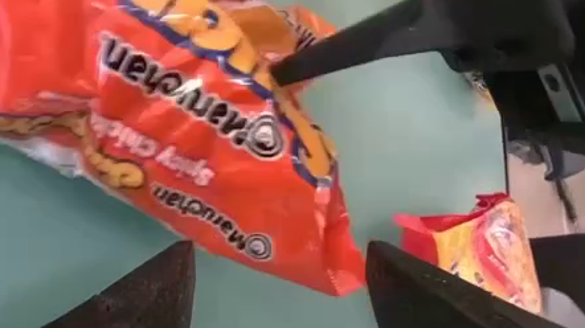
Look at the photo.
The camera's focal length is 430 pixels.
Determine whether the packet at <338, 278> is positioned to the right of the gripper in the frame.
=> yes
